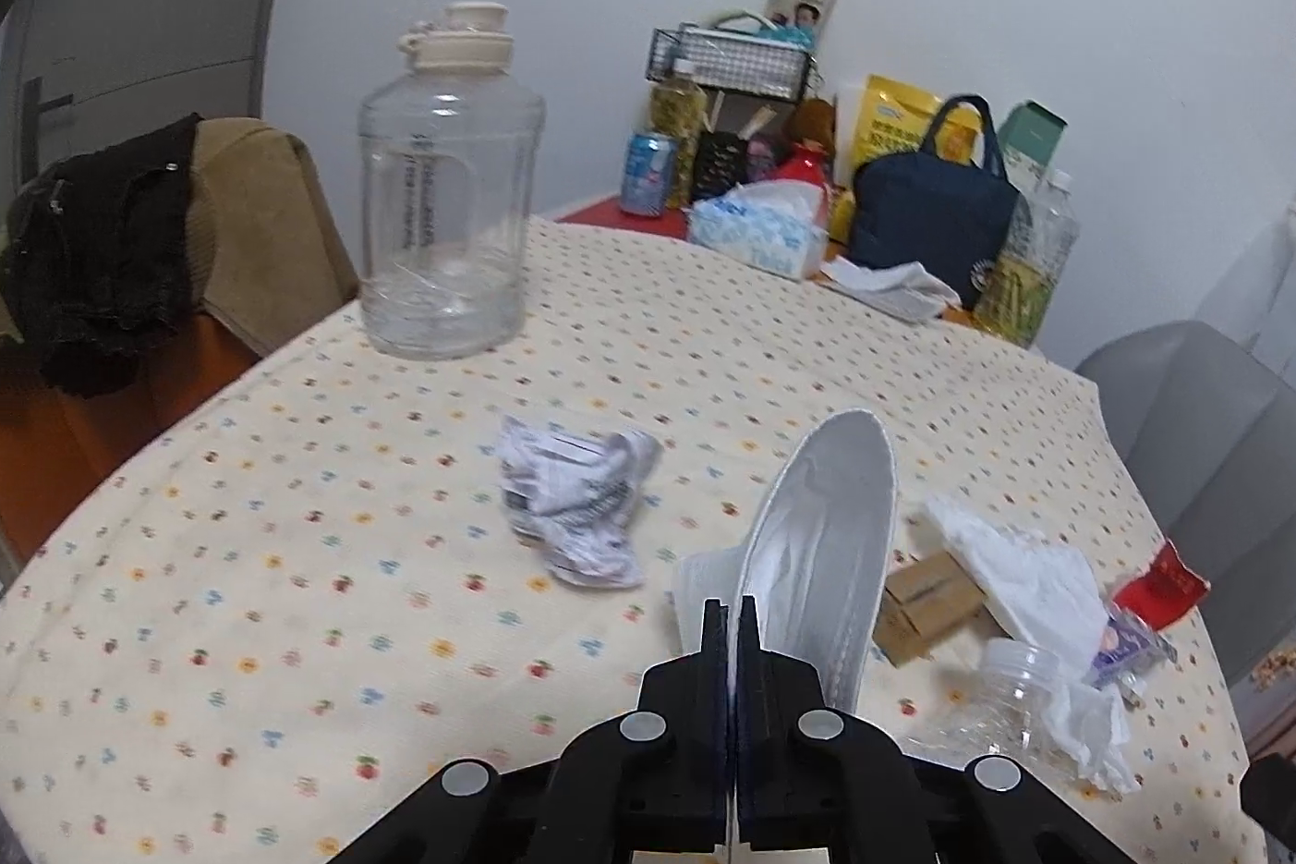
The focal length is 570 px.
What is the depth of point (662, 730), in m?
0.078
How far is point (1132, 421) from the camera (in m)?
0.638
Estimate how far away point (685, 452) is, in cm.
30.4
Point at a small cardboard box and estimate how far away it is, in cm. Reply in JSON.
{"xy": [927, 605], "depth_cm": 21.6}
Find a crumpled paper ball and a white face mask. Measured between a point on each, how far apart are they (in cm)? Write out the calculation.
Crumpled paper ball: at (576, 499), depth ≈ 20.5 cm
White face mask: at (830, 527), depth ≈ 12.4 cm
Difference across the image ≈ 7.8 cm
Depth difference = 20.5 − 12.4 = 8.1 cm
Distance = √(difference across the image² + depth difference²) = √(7.8² + 8.1²) = 11.2 cm
